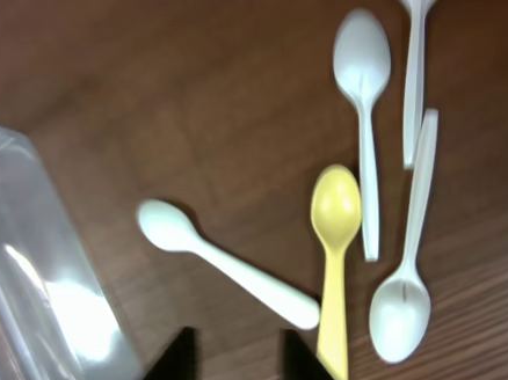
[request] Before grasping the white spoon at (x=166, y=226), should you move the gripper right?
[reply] No.
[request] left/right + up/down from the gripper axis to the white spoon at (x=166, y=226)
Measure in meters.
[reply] You'd move 0.057 meters left and 0.062 meters down.
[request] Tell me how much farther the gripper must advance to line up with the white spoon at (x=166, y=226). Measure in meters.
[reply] I'd say 0.184 meters.
